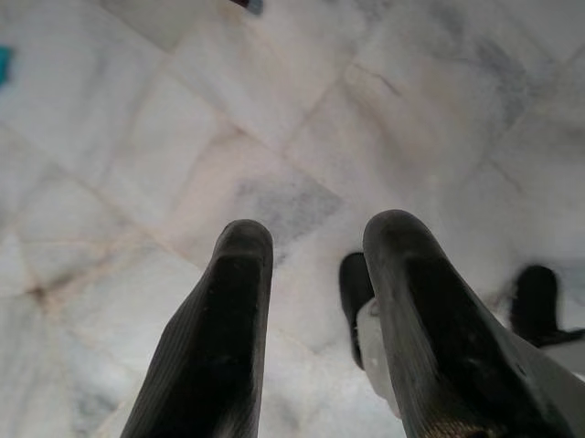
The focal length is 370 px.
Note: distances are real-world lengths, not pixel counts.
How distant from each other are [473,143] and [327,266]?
326 millimetres

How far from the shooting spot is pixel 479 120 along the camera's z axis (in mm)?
631

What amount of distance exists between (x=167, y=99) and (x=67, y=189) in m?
0.261

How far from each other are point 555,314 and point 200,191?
0.617 meters

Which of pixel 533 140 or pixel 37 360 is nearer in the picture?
pixel 533 140

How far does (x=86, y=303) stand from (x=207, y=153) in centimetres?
36.3

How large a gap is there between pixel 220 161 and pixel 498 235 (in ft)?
1.633

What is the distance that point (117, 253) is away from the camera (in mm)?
695

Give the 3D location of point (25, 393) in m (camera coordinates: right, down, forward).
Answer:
(-0.514, 0.330, 0.716)

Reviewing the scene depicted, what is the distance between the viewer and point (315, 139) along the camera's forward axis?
2.157ft

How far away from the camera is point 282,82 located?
2.181ft

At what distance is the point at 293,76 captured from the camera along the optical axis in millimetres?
663

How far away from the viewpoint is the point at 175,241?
2.238 feet

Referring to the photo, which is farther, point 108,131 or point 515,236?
point 108,131

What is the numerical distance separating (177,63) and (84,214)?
0.334 m

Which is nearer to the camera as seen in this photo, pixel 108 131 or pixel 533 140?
pixel 533 140

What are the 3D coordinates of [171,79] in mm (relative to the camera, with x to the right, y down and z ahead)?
(-227, -261, 688)

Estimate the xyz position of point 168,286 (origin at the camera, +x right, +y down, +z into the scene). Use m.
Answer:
(-0.229, 0.121, 0.682)

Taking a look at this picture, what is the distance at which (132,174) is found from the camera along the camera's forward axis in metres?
0.694

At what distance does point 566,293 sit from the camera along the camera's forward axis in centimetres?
61.8

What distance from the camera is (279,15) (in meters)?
0.666
